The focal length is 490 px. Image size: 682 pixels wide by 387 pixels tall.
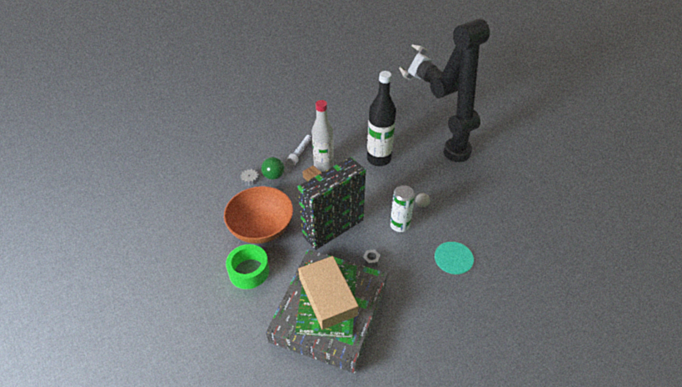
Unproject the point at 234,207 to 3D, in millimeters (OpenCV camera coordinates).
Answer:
(-287, 37, 1314)

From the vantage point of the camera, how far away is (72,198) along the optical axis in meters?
1.39

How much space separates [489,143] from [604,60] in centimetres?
70.6

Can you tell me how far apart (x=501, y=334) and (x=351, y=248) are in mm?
414

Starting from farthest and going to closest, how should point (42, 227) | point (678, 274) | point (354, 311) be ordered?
point (42, 227) > point (678, 274) > point (354, 311)

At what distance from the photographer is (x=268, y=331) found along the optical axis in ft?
3.48

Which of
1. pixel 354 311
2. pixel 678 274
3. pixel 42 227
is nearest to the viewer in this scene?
pixel 354 311

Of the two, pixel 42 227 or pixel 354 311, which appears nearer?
pixel 354 311

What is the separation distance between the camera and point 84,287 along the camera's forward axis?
119.8cm

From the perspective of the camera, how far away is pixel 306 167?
4.841 feet

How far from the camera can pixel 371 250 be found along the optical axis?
1244mm

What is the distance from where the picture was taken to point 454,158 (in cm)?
147.3

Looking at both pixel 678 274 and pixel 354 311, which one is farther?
pixel 678 274

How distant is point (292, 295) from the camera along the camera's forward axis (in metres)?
1.12

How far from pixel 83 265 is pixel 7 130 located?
26.91 inches

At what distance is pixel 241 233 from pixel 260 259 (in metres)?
0.10

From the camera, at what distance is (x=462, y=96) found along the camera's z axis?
1344 mm

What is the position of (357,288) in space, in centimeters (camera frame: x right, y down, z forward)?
(3.9, 22.2, 113.2)

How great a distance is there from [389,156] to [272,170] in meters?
0.35

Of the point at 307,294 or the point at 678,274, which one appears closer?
the point at 307,294

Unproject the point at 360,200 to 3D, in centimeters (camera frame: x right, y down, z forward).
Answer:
(5.0, 1.8, 126.0)

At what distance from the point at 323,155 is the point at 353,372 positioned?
0.62 m

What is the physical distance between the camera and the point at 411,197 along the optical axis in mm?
1215
